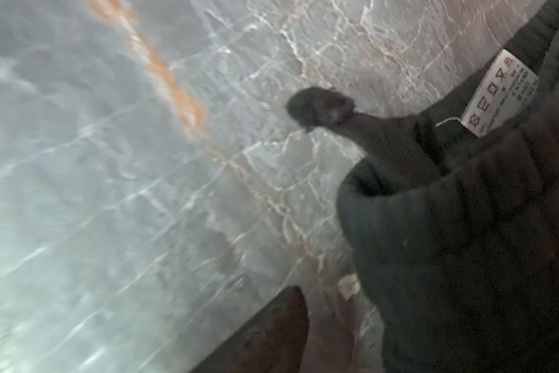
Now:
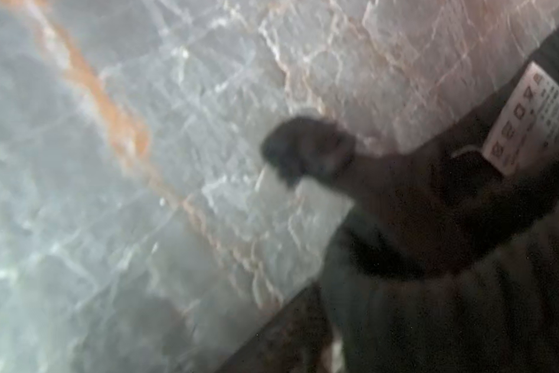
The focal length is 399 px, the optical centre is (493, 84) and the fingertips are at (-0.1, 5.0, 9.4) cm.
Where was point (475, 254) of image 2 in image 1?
[442, 174]
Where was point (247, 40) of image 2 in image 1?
[272, 39]
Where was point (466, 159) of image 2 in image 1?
[448, 128]
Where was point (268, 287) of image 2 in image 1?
[294, 227]
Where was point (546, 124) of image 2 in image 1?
[517, 99]
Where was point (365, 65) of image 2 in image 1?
[364, 56]
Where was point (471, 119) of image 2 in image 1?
[452, 97]
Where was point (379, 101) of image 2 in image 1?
[376, 85]
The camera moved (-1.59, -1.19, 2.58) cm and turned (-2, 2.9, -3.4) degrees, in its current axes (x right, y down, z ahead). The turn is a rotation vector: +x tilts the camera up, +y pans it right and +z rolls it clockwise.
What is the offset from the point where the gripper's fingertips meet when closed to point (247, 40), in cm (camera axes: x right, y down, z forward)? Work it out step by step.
Same point in image 1: (272, 39)
Lens distortion: small
Without the rotation = (272, 39) rotated by (2, -2.9, 3.4) degrees = (247, 9)
Shift in y = 9 - 40 = -31 px
Pixels from centre = 9 - 84 = -75 px
Depth = (focal length · move down - pixels from centre · move ahead) / shift = (399 · (-1.19) - (-75) · 2.58) / (-31) = (-474.81 - (-193.5)) / (-31) = -281.31 / (-31) = 9.1 cm
Right of the camera = (x - centre x) · depth / focal length = (247 - 493) · 9.1 / 399 = -5.6 cm
Down from the camera = (y - centre y) · depth / focal length = (40 - 84) · 9.1 / 399 = -1.0 cm
From the fingertips = (right, down, depth) - fingertips = (-5.6, -1.0, 9.1) - (-0.1, 5.0, 9.4) = (-5.5, -6.0, -0.3) cm
Would closing now pinch that exact spot? no
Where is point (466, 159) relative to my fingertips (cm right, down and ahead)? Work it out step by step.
Same point in image 1: (448, 128)
Lens distortion: small
Without the rotation = (448, 128) rotated by (2, -2.9, 3.4) degrees = (425, 111)
Shift in y = 111 - 159 = -48 px
Pixels from centre = 111 - 84 = 27 px
Depth = (focal length · move down - pixels from centre · move ahead) / shift = (399 · (-1.19) - 27 · 2.58) / (-48) = (-474.81 - 69.66) / (-48) = -544.47 / (-48) = 11.3 cm
Right of the camera = (x - centre x) · depth / focal length = (466 - 493) · 11.3 / 399 = -0.8 cm
Down from the camera = (y - centre y) · depth / focal length = (159 - 84) · 11.3 / 399 = 2.1 cm
From the fingertips = (right, down, depth) - fingertips = (-0.8, 2.1, 11.3) - (-0.1, 5.0, 9.4) = (-0.7, -2.9, 1.9) cm
Would closing now pinch that exact spot? no
